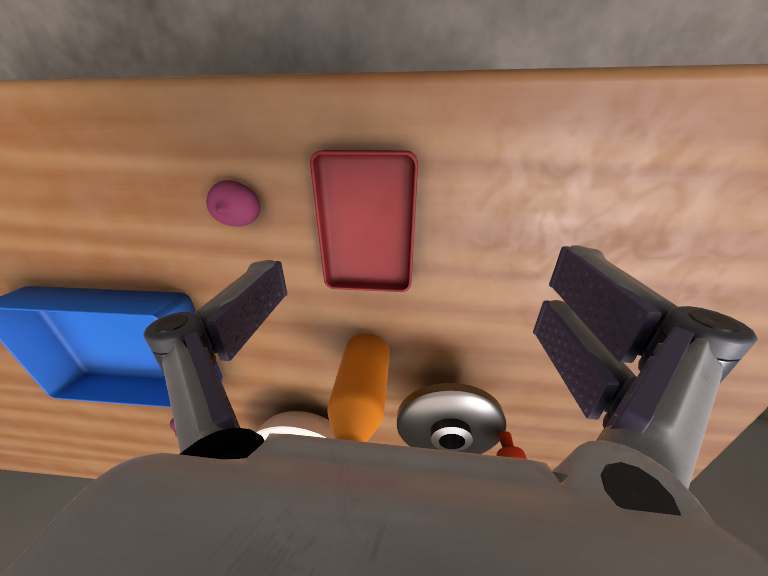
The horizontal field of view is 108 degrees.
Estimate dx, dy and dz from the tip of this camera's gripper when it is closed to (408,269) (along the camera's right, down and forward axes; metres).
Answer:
(0.013, -0.017, 0.154)

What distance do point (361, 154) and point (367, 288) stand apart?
0.410ft

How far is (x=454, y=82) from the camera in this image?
21.1 centimetres

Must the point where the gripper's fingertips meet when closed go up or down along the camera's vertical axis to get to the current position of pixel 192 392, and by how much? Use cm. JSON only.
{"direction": "down", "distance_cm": 2.6}

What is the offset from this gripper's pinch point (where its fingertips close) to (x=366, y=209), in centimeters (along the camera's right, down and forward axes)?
(-2.8, -7.2, 13.2)

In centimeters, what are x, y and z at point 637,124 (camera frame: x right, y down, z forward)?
(19.5, -12.6, 21.4)

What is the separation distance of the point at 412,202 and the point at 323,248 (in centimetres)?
9.5

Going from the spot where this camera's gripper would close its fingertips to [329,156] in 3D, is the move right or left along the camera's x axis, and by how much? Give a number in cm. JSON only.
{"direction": "left", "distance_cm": 5.9}

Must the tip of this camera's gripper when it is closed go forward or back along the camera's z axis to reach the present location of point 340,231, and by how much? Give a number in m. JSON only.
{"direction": "forward", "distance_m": 0.144}

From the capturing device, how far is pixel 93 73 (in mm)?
920

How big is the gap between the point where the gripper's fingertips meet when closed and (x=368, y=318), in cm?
20.3

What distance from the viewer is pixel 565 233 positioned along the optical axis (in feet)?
0.851

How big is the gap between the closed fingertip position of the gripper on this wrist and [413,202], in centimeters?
13.2

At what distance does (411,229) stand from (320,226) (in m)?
0.084

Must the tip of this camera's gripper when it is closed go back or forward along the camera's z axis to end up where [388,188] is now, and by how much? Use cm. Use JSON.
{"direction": "forward", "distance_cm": 12.1}

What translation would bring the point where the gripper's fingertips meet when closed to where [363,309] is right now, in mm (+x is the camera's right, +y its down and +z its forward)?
(-36, 26, 192)

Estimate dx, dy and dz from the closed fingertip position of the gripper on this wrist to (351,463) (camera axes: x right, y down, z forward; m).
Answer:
(-0.017, 0.027, -0.090)

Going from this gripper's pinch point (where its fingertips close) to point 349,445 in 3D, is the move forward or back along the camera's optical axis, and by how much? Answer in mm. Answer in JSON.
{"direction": "back", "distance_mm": 87}

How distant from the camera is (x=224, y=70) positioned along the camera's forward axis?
885 millimetres

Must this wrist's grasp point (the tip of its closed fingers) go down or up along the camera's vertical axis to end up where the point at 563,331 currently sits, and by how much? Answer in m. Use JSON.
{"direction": "down", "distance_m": 0.019}
